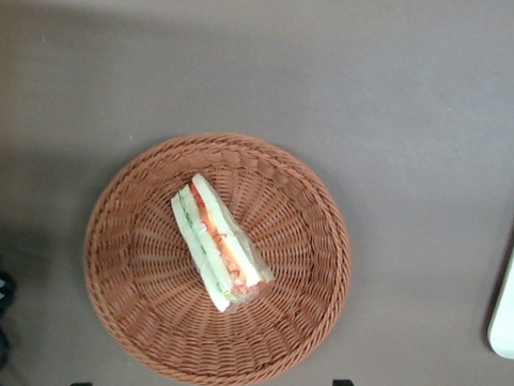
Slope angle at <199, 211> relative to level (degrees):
52
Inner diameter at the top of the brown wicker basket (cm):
27.2
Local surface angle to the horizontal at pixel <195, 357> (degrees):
56
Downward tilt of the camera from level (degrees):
82
